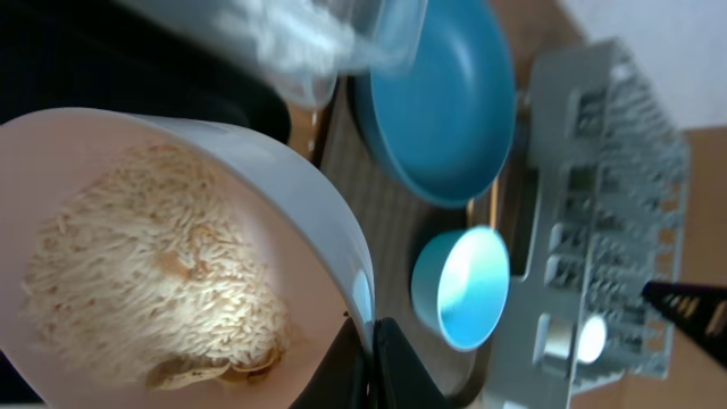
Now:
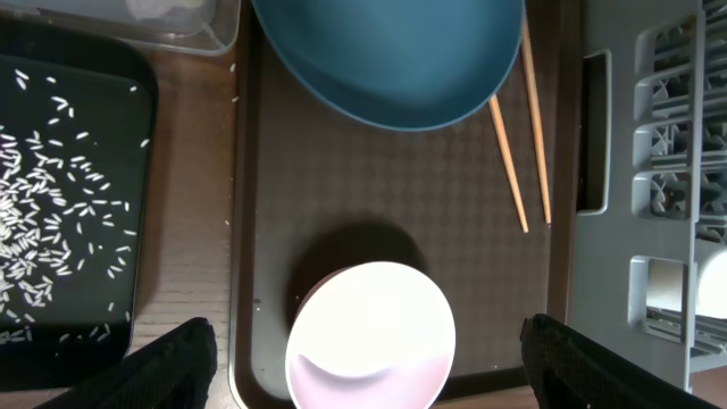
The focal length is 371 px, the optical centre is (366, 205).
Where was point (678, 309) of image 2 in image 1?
[565, 354]
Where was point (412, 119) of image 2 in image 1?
[436, 193]
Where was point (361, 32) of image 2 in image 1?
[404, 115]
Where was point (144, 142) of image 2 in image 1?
hidden
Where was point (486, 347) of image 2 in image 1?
[438, 376]
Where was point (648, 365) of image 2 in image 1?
[543, 392]
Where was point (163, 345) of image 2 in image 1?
on the gripper
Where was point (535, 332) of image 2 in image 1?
on the gripper
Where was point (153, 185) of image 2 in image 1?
hidden
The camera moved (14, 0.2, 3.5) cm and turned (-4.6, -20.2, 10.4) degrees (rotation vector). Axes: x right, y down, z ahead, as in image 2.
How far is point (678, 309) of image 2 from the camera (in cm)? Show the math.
In image 1: (565, 354)
Lens distortion: small
Without the rotation = (565, 354) rotated by (4.6, 20.2, -10.4) degrees = (805, 300)
Shift in x = 805 - 678 = 127 px
Pixels from centre = 805 - 366 = 439 px
Depth = (focal length * move right - pixels from centre * move ahead) / shift = (371 * 14 - 439 * 3.5) / 127 = (5194 - 1536.5) / 127 = 3657.5 / 127 = 28.8 cm
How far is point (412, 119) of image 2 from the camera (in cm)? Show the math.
In image 1: (436, 193)
Lens distortion: small
Without the rotation = (436, 193) rotated by (4.6, 20.2, -10.4) degrees = (581, 131)
Shift in x = 581 - 412 = 169 px
Pixels from centre = 581 - 366 = 215 px
Depth = (focal length * move right - pixels from centre * move ahead) / shift = (371 * 14 - 215 * 3.5) / 169 = (5194 - 752.5) / 169 = 4441.5 / 169 = 26.3 cm
